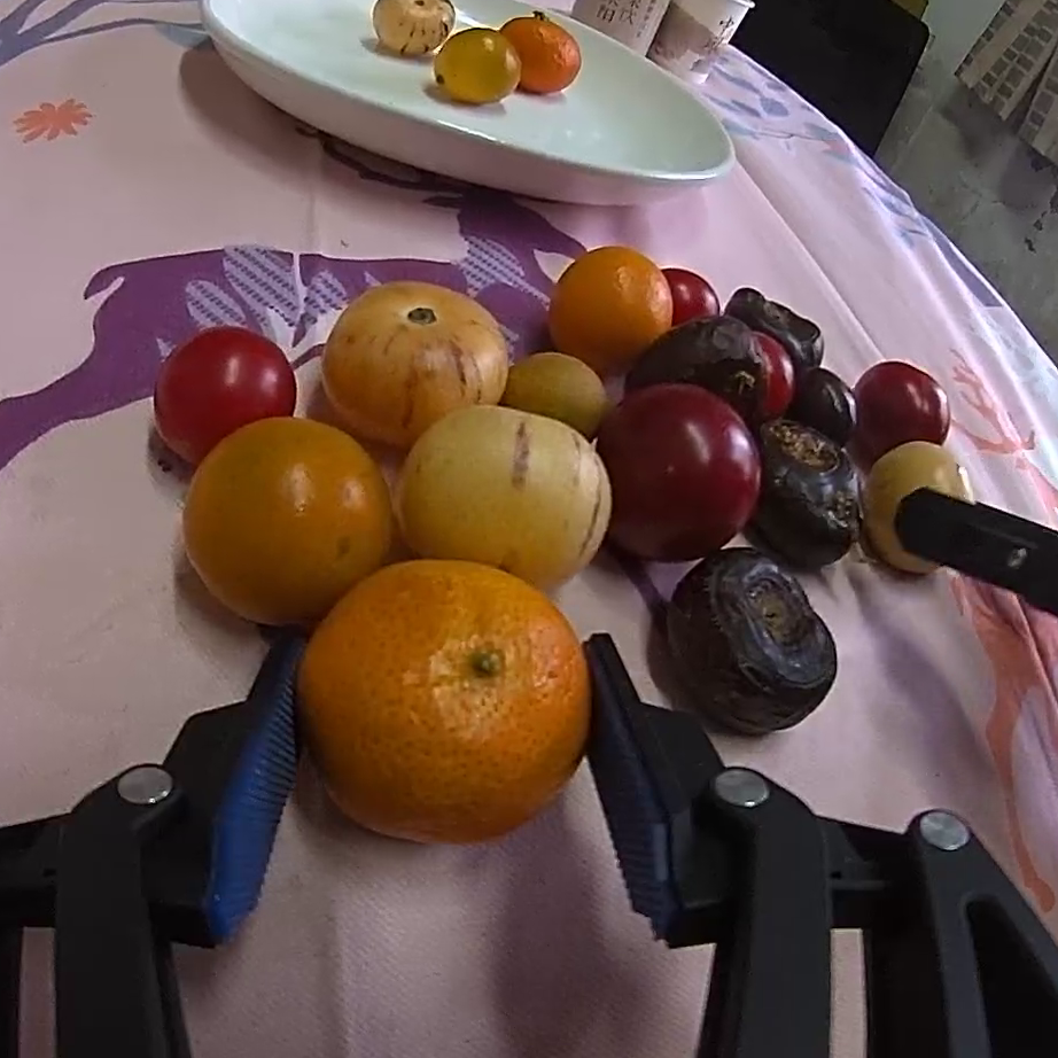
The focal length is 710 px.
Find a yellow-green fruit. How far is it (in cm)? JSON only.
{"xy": [498, 487], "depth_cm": 12.3}
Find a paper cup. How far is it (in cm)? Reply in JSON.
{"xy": [702, 16], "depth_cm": 42.3}
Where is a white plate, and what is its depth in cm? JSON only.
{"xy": [625, 134], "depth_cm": 32.1}
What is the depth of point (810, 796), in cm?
13.6
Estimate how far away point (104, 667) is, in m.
0.117
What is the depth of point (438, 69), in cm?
28.0
